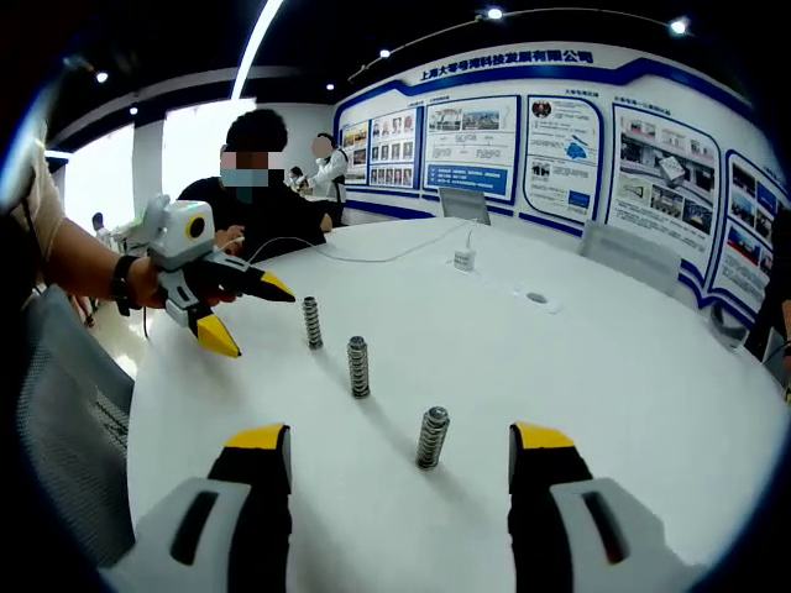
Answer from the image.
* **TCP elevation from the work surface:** 6cm.
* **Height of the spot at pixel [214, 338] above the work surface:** 5cm.
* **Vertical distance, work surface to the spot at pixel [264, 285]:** 6cm.
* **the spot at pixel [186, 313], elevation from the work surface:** 7cm.
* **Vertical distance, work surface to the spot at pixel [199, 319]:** 7cm.
